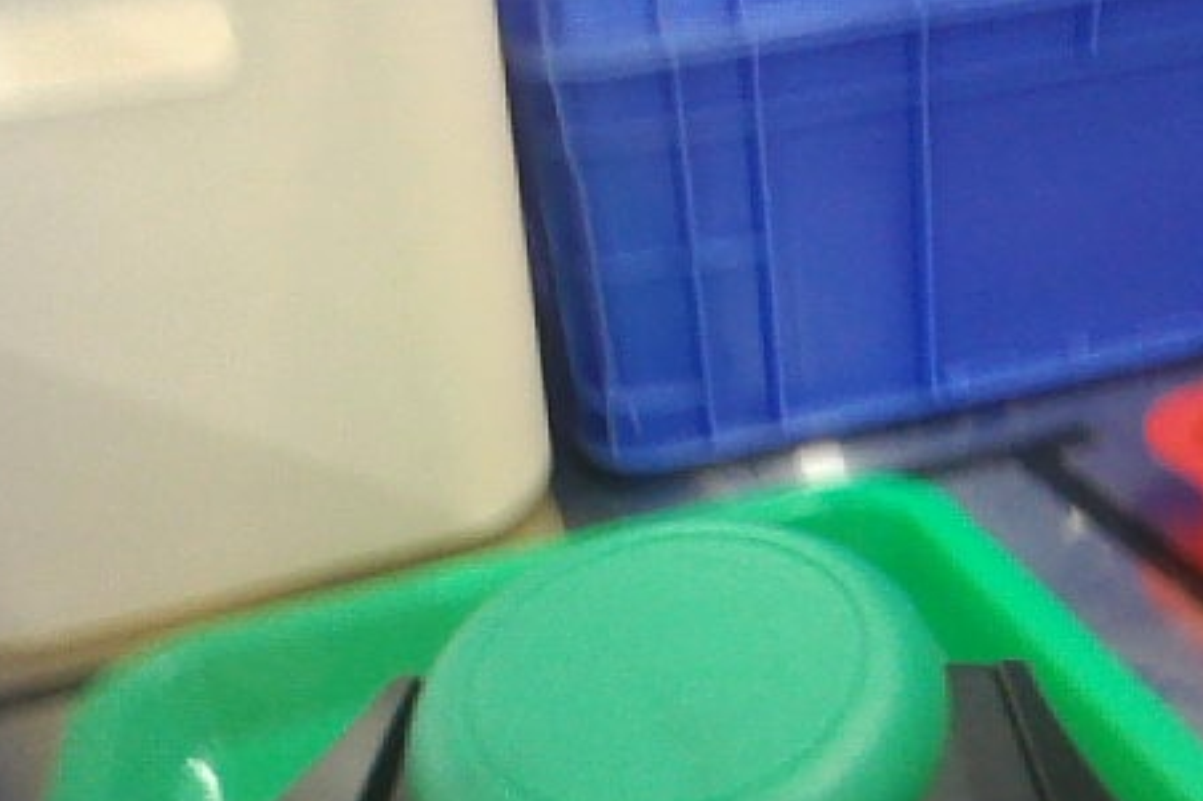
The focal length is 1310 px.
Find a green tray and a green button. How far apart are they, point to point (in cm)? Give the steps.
Green tray: at (184, 743), depth ≈ 37.5 cm
Green button: at (680, 730), depth ≈ 8.5 cm
Offset across the image ≈ 16.2 cm
Depth offset = 37.5 − 8.5 = 29.0 cm
Straight-line distance = √(offset across the image² + depth offset²) = √(16.2² + 29.0²) = 33.2 cm
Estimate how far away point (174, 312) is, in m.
0.410
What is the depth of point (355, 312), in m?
0.428
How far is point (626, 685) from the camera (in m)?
0.089
